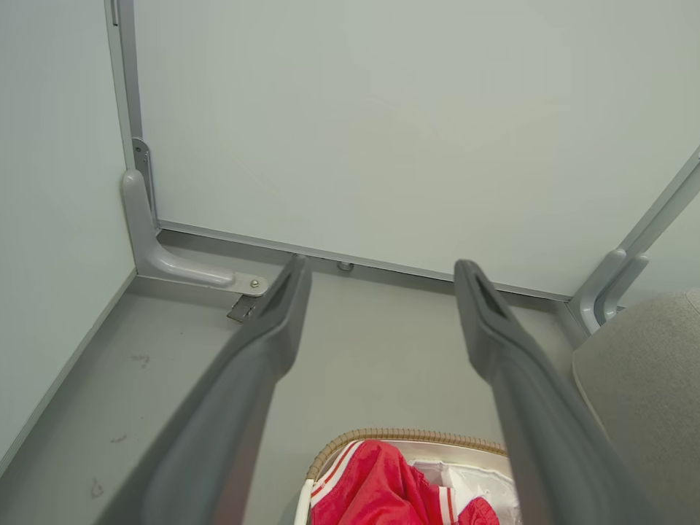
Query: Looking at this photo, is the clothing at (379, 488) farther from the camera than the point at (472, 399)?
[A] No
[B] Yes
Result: A
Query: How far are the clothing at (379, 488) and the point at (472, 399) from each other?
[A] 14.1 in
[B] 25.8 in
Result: A
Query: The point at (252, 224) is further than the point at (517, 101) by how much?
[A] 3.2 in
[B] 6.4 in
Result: B
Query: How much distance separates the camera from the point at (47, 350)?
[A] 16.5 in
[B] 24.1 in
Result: A
